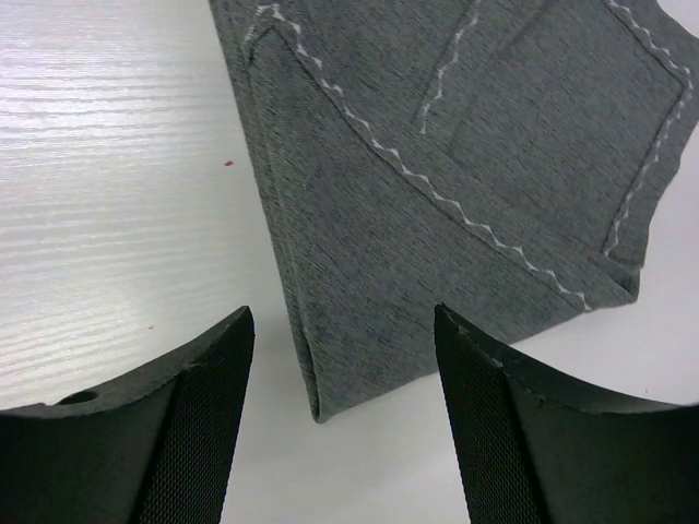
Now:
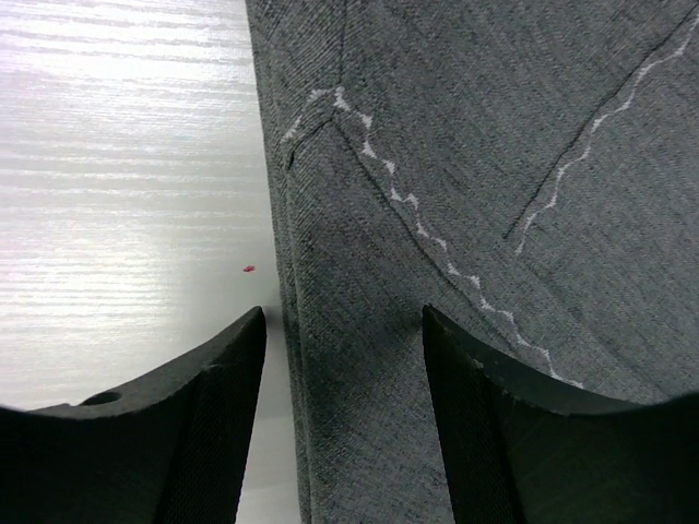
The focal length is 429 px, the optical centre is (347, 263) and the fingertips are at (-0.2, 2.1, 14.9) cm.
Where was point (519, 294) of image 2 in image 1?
[429, 161]
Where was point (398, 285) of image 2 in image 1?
[339, 154]
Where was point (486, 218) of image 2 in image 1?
[394, 108]
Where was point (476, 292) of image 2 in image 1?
[397, 161]
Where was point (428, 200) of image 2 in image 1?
[350, 92]
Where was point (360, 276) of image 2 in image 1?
[311, 140]
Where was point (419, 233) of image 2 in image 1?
[347, 114]
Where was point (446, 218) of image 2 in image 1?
[365, 106]
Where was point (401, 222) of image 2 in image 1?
[333, 104]
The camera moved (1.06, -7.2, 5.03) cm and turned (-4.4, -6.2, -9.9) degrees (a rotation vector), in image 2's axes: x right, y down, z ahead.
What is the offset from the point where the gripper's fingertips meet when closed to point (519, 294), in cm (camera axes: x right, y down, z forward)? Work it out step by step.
Same point in image 1: (429, 161)
Lens distortion: small
Without the rotation = (429, 161) rotated by (4.4, 6.2, 9.9) degrees = (501, 143)
Disparity in y = 143 − 294 = -151 px
Pixels from centre = 143 − 263 = -120 px
Depth = (focal length × move down − pixels from centre × move ahead) / disparity = (429 × (-7.2) − (-120) × 5.03) / (-151) = (-3088.8 − (-603.6)) / (-151) = -2485.2 / (-151) = 16.5 cm
Right of the camera = (x − centre x) × depth / focal length = (519 − 347) × 16.5 / 429 = 6.6 cm
Down from the camera = (y − centre y) × depth / focal length = (294 − 263) × 16.5 / 429 = 1.2 cm
Offset = (right, down, depth) − fingertips = (6.6, 1.2, 16.5) − (-0.2, 2.1, 14.9) = (6.8, -0.9, 1.6) cm
Between the fingers? no
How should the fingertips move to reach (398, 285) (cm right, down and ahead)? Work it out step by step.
Same point in image 1: (339, 154)
Lens distortion: small
Without the rotation = (339, 154) rotated by (4.4, 6.2, 9.9) degrees = (408, 122)
Disparity in y = 122 − 285 = -163 px
Pixels from centre = 122 − 263 = -141 px
Depth = (focal length × move down − pixels from centre × move ahead) / disparity = (429 × (-7.2) − (-141) × 5.03) / (-163) = (-3088.8 − (-709.23)) / (-163) = -2379.57 / (-163) = 14.6 cm
Right of the camera = (x − centre x) × depth / focal length = (398 − 347) × 14.6 / 429 = 1.7 cm
Down from the camera = (y − centre y) × depth / focal length = (285 − 263) × 14.6 / 429 = 0.7 cm
Offset = (right, down, depth) − fingertips = (1.7, 0.7, 14.6) − (-0.2, 2.1, 14.9) = (1.9, -1.4, -0.3) cm
Between the fingers? maybe
